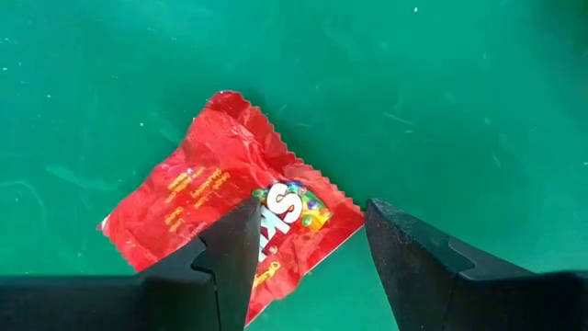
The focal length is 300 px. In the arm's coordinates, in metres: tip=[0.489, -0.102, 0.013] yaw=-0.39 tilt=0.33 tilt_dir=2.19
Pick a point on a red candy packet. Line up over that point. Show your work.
Red candy packet: pixel (231, 164)
Going straight down, the gripper lands at: (321, 214)
Gap right in the picture ≈ -0.033 m
Gap up in the picture ≈ 0.017 m
Picture right, in the arm's axes = (cos(yaw), sin(yaw)) = (cos(-0.39), sin(-0.39)) = (0.925, -0.380)
Picture up, in the arm's axes = (-sin(yaw), cos(yaw)) = (0.380, 0.925)
Move = gap right * picture right + gap up * picture up = -0.033 * (0.925, -0.380) + 0.017 * (0.380, 0.925) = (-0.024, 0.028) m
Target = tip + move = (0.489, -0.102) + (-0.024, 0.028) = (0.465, -0.074) m
Length of the move = sqrt((-0.024)^2 + 0.028^2) = 0.037 m
Lined up already (within 0.02 m)? 0.037 >= 0.02, so no
